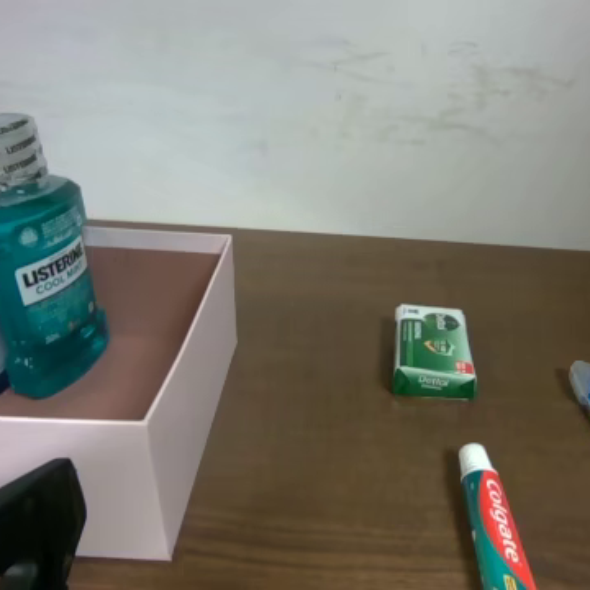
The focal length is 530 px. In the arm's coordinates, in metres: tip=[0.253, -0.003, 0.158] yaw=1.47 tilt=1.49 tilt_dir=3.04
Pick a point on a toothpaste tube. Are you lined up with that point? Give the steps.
Toothpaste tube: pixel (482, 502)
Going straight down, the gripper lands: below the picture
Offset right in the picture ≈ 0.084 m
Offset up in the picture ≈ 0.124 m
Picture right, in the arm's axes = (cos(yaw), sin(yaw)) = (cos(1.47), sin(1.47)) = (0.101, 0.995)
Picture up, in the arm's axes = (-sin(yaw), cos(yaw)) = (-0.995, 0.101)
Move = offset right · picture right + offset up · picture up = 0.084 · (0.101, 0.995) + 0.124 · (-0.995, 0.101) = (-0.115, 0.096) m
New position = tip + move = (0.253, -0.003) + (-0.115, 0.096) = (0.138, 0.093) m
Length of the move = √((-0.115)² + 0.096²) = 0.150 m
Lined up (within 0.02 m)? 0.150 ≥ 0.02, so no
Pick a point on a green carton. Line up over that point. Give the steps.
Green carton: pixel (435, 374)
Going straight down, the gripper lands: below the picture
Offset right in the picture ≈ 0.074 m
Offset up in the picture ≈ 0.227 m
Picture right, in the arm's axes = (cos(yaw), sin(yaw)) = (cos(1.47), sin(1.47)) = (0.101, 0.995)
Picture up, in the arm's axes = (-sin(yaw), cos(yaw)) = (-0.995, 0.101)
Move = offset right · picture right + offset up · picture up = 0.074 · (0.101, 0.995) + 0.227 · (-0.995, 0.101) = (-0.218, 0.097) m
New position = tip + move = (0.253, -0.003) + (-0.218, 0.097) = (0.035, 0.094) m
Length of the move = √((-0.218)² + 0.097²) = 0.239 m
Lined up to begin with (within 0.02 m)? 0.239 ≥ 0.02, so no
